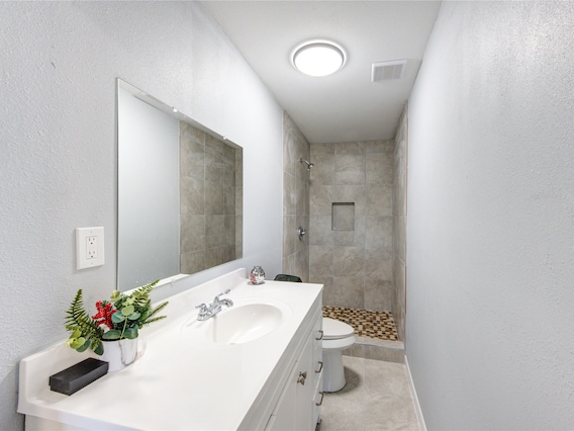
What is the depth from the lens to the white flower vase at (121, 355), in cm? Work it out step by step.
Edges: (101, 355), (138, 355)
Real size across the line of sight ≈ 10.2 cm
Size in pixels = 138 − 101 = 37 px
Focal length ≈ 270 px
Depth = focal length × real size ÷ size in pixels = 270 × 10.2 ÷ 37 = 74.4 cm
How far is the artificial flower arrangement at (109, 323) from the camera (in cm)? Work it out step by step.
Edges: (65, 328), (165, 316)
Real size across the line of sight ≈ 27.8 cm
Size in pixels = √((165 − 65)² + (328 − 316)²) = 101 px
Depth = focal length × real size ÷ size in pixels = 270 × 27.8 ÷ 101 = 74.3 cm
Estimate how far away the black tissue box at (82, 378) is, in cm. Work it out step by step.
Edges: (51, 390), (107, 362)
Real size across the line of sight ≈ 15.8 cm
Size in pixels = √((107 − 51)² + (390 − 362)²) = 63 px
Depth = focal length × real size ÷ size in pixels = 270 × 15.8 ÷ 63 = 67.7 cm
